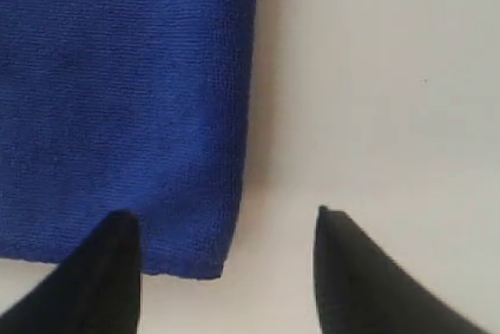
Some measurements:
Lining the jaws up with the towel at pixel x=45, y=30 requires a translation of 57 mm to the left and 27 mm up.
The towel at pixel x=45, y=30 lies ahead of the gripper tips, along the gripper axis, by 79 mm.
